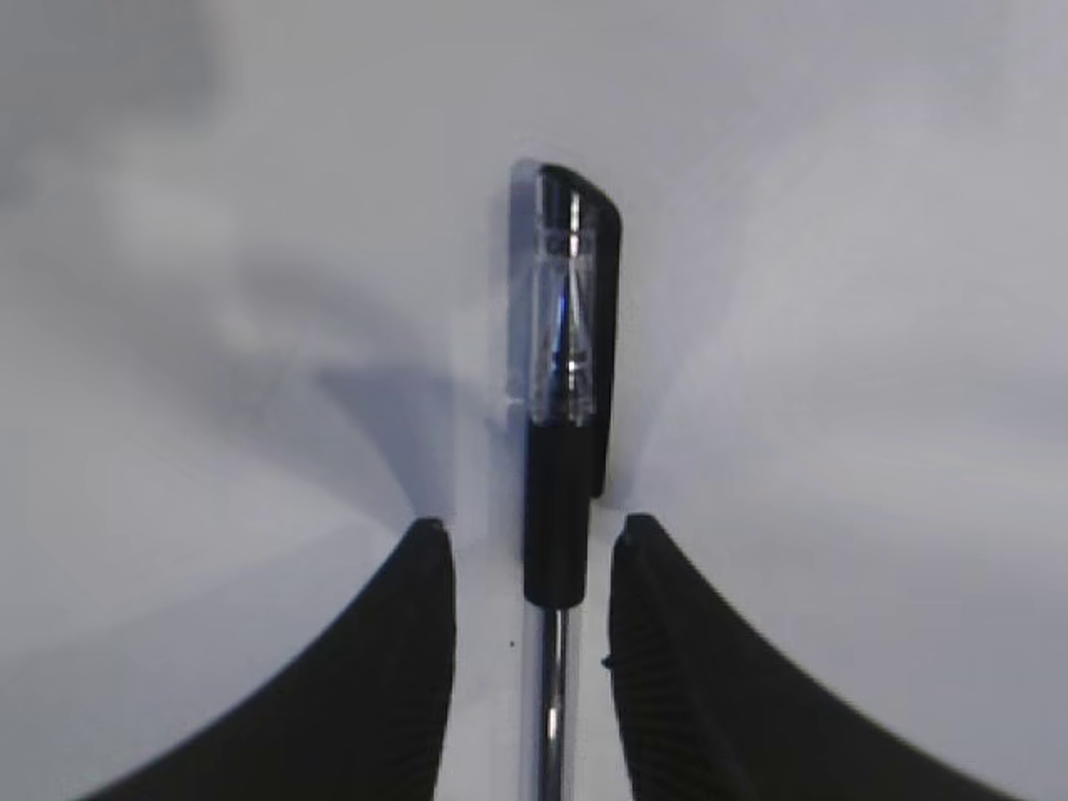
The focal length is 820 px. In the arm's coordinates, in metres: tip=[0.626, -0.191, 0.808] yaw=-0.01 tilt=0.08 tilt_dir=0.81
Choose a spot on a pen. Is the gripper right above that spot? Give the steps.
Pen: at (564, 334)
Where the gripper would land: (526, 515)
Offset right in the picture ≈ 0.007 m
Offset up in the picture ≈ 0.029 m
Picture right, in the arm's axes = (cos(yaw), sin(yaw)) = (cos(-0.01), sin(-0.01)) = (1.000, -0.010)
Picture up, in the arm's axes = (-sin(yaw), cos(yaw)) = (0.010, 1.000)
Move = offset right × picture right + offset up × picture up = 0.007 × (1.000, -0.010) + 0.029 × (0.010, 1.000) = (0.007, 0.029) m
Target = tip + move = (0.626, -0.191) + (0.007, 0.029) = (0.633, -0.162) m
Length of the move = √(0.007² + 0.029²) = 0.030 m
Lined up (within 0.02 m)? 0.030 ≥ 0.02, so no
